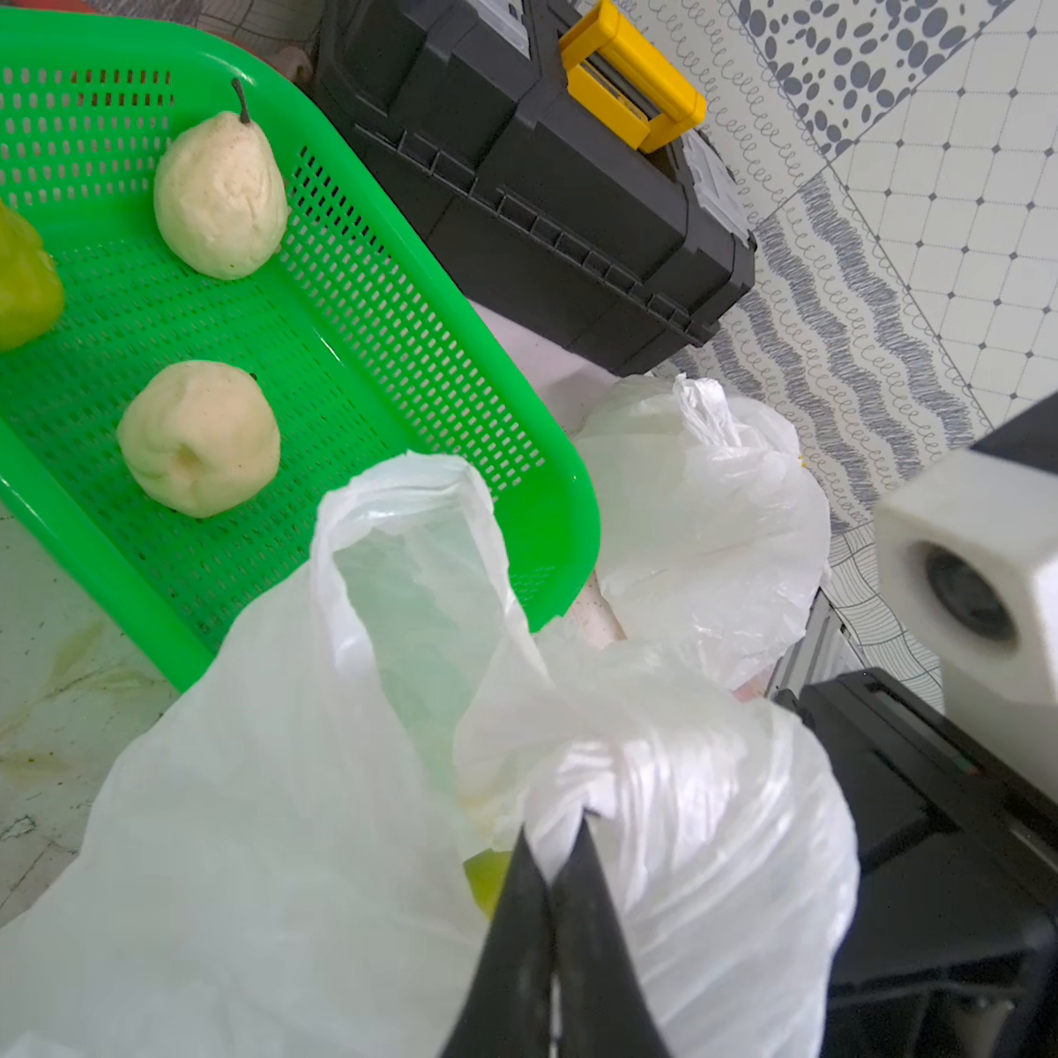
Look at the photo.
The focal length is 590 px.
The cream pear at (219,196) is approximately 73 mm in width.
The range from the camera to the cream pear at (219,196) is 338 mm.
